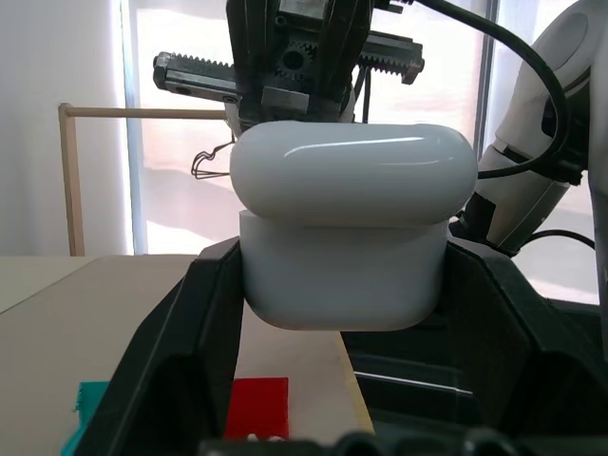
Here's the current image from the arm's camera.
Between point (61, 118) and point (57, 275), the more distant from the lens is point (61, 118).
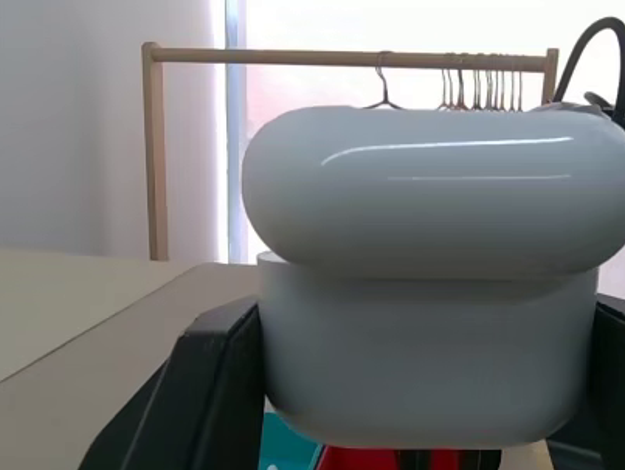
Between point (478, 252) and point (157, 58), the more distant from the lens is point (157, 58).
